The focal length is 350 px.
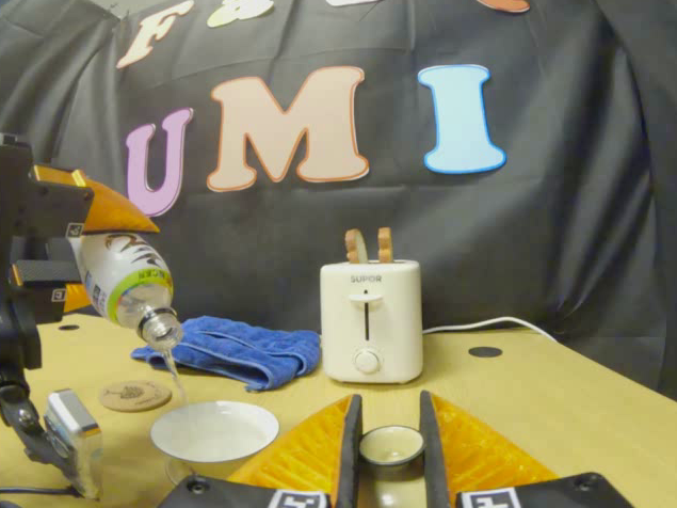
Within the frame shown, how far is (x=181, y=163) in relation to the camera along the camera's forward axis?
82.7 cm

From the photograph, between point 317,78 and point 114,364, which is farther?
point 317,78

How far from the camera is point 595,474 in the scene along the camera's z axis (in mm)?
50

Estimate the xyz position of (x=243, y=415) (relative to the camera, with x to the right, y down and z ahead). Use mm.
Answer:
(-78, 138, 228)

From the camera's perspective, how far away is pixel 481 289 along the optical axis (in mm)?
662

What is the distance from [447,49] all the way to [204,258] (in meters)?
0.856

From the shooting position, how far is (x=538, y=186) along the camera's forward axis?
60.7cm

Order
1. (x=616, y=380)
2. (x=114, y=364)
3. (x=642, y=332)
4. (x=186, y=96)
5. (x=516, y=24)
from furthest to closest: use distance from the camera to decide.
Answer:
1. (x=186, y=96)
2. (x=516, y=24)
3. (x=642, y=332)
4. (x=114, y=364)
5. (x=616, y=380)

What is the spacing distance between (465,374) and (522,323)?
296 mm

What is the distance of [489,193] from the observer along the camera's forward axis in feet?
2.142

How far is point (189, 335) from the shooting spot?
0.489 meters

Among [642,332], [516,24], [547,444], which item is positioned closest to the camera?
[547,444]

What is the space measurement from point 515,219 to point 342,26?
72.2 cm

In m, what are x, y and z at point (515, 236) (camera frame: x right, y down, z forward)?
(0.363, -0.043, 0.631)

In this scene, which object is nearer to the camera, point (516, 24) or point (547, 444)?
point (547, 444)

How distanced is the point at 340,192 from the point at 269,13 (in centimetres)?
70.0

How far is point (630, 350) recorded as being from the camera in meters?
0.540

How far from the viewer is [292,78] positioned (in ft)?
2.436

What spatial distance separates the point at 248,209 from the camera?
2.594ft

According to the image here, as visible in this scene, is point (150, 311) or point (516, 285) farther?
point (516, 285)

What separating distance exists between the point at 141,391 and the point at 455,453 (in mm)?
431

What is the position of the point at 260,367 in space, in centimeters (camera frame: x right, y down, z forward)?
(-10.8, 16.9, 42.3)

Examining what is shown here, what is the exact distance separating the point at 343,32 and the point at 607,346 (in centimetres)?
110.0
